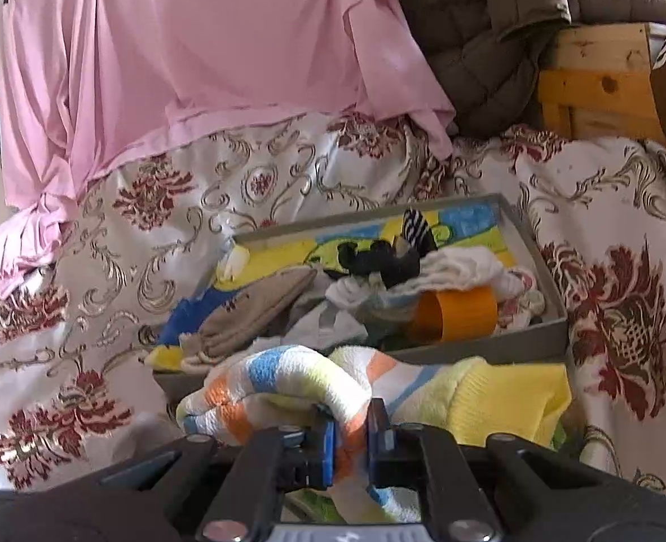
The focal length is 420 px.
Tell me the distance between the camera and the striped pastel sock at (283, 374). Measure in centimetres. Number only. 13.0
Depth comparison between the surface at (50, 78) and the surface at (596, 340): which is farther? surface at (50, 78)
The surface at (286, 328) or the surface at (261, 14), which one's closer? surface at (286, 328)
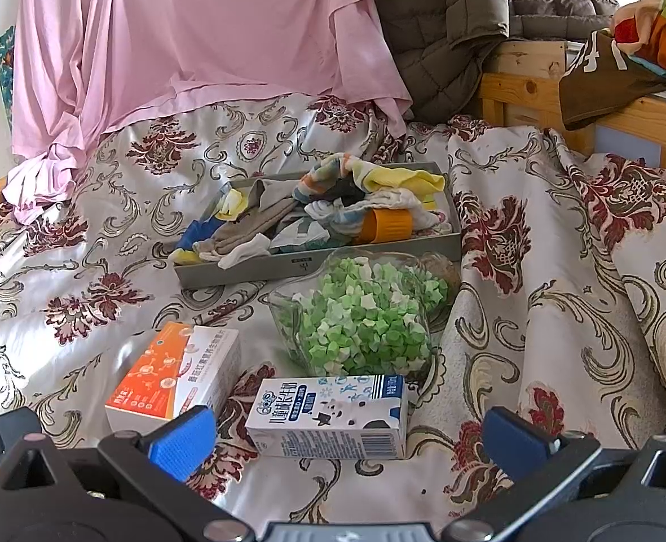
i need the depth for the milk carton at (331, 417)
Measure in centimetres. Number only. 27.4
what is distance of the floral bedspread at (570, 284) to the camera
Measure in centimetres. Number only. 31.0
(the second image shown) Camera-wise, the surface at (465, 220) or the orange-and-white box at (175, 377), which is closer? orange-and-white box at (175, 377)
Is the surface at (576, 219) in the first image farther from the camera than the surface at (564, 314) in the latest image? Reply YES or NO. YES
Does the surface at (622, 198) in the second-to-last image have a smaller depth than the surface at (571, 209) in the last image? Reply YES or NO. YES
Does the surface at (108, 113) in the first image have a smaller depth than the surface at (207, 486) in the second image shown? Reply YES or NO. NO
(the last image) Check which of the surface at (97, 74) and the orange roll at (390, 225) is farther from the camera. surface at (97, 74)
